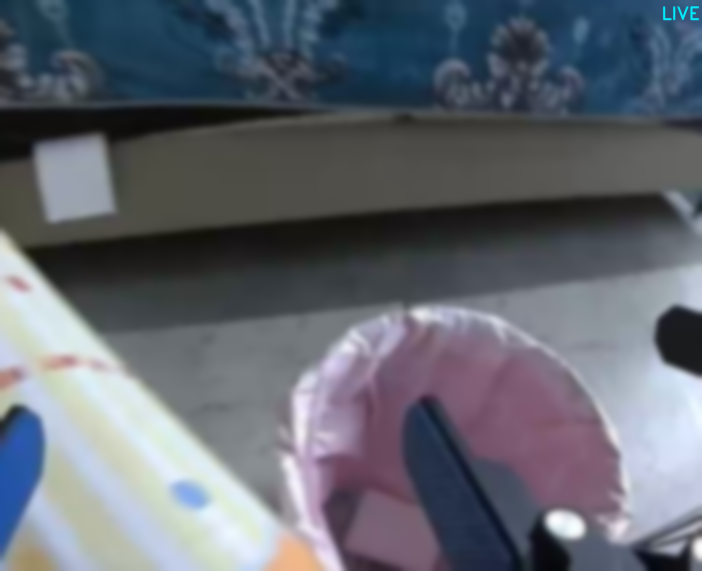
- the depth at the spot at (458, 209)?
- 101.8 cm
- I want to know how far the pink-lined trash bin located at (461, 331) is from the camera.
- 45.7 cm
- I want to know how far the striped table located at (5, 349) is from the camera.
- 20.6 cm
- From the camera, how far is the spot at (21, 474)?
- 9.1 cm
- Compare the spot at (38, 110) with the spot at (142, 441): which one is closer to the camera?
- the spot at (142, 441)
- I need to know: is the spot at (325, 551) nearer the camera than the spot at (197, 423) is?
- yes
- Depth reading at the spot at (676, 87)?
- 71.4 cm
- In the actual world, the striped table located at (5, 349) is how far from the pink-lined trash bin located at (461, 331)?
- 34.6 cm
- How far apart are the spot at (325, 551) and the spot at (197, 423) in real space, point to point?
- 36.6 cm
